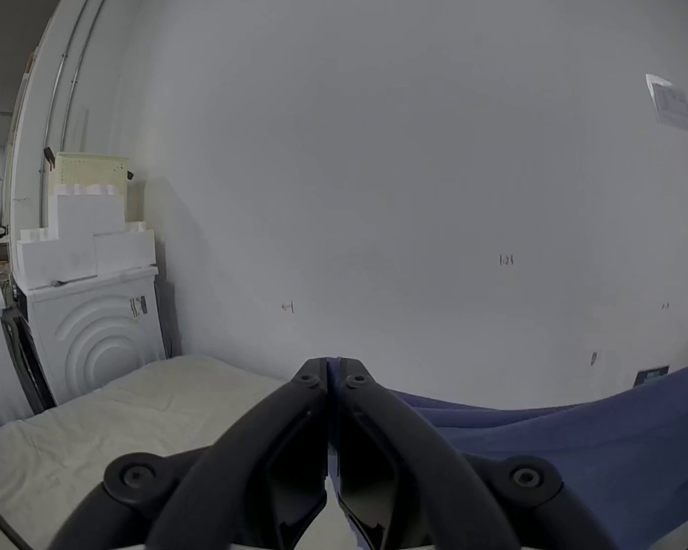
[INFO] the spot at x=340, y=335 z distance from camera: 86 centimeters.
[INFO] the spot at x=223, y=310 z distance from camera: 103 centimeters.
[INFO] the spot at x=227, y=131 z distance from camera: 88 centimeters.
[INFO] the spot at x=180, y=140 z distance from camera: 99 centimeters.
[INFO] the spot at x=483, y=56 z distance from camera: 54 centimeters.
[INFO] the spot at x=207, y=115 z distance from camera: 91 centimeters.
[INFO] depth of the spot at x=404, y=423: 7 centimeters.
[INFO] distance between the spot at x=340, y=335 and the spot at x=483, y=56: 93 centimeters.
